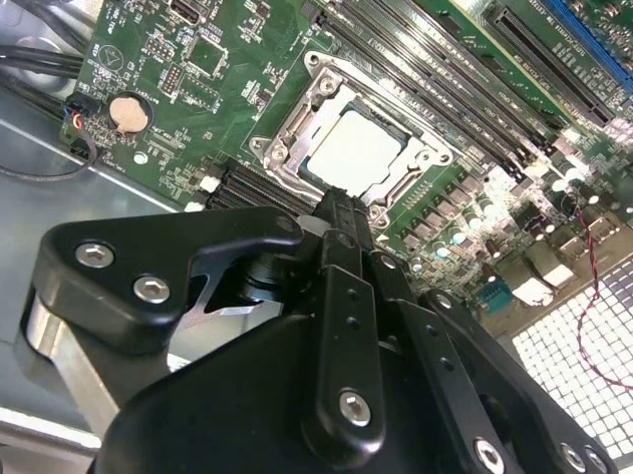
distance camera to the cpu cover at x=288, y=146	0.222 m
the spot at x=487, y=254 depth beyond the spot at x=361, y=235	0.141 m
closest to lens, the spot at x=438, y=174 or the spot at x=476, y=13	the spot at x=476, y=13
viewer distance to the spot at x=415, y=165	0.233 m
